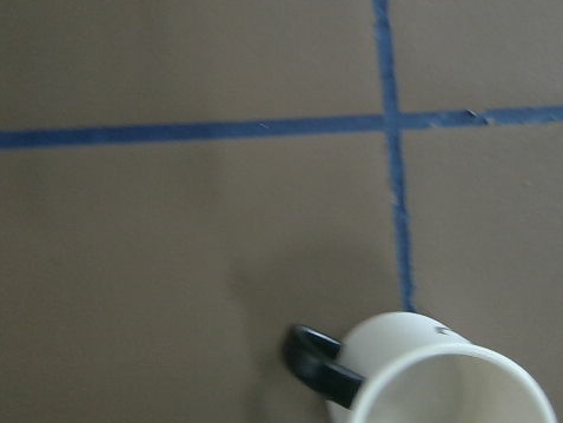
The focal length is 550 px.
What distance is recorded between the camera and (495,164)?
0.323 metres

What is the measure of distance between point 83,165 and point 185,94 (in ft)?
0.227

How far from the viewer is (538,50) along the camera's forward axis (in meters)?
0.320

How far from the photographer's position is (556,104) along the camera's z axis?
12.71 inches

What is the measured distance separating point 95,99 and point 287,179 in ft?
0.382

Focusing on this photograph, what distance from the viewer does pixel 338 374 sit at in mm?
257

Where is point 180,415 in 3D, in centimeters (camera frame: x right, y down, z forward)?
(-5.7, 11.6, 32.0)

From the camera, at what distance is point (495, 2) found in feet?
1.041

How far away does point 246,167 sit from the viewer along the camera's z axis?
31.4cm

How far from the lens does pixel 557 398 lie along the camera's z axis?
1.093 feet

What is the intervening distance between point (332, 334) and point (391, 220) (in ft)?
0.245

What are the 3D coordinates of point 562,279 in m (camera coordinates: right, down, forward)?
(0.171, 0.042, 0.329)

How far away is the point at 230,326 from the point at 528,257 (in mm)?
183

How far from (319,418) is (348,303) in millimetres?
70

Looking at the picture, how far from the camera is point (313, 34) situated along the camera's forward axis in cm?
31.2

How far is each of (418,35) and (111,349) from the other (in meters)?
0.253

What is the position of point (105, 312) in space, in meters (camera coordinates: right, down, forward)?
(-0.099, 0.057, 0.314)

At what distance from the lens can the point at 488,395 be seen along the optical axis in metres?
0.304
